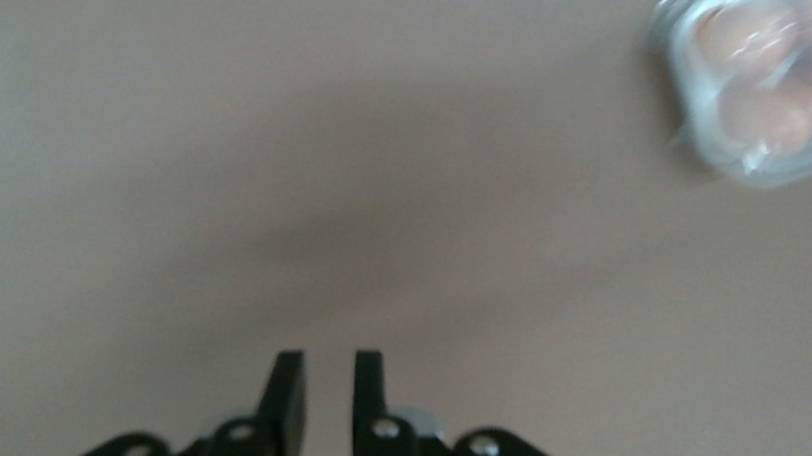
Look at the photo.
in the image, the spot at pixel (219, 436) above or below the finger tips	Below.
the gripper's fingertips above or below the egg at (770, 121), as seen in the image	Below.
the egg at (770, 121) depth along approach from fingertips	6.6 inches.
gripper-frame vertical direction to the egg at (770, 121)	Up.
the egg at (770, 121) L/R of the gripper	Right.
